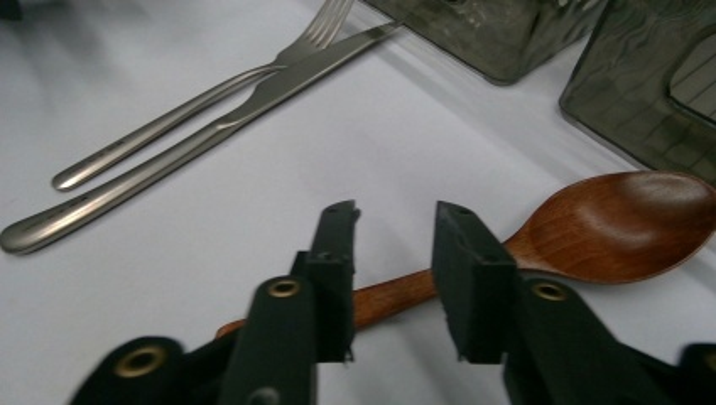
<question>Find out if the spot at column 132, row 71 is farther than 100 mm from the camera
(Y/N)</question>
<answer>Y</answer>
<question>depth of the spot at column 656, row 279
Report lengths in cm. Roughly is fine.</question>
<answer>~13 cm</answer>
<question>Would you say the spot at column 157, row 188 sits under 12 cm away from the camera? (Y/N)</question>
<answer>N</answer>
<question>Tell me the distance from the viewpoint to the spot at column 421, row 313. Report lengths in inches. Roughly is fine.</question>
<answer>~5 in</answer>
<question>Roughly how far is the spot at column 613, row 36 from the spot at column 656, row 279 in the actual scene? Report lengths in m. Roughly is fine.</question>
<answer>~0.09 m</answer>
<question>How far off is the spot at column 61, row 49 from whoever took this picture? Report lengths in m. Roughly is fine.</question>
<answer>~0.25 m</answer>
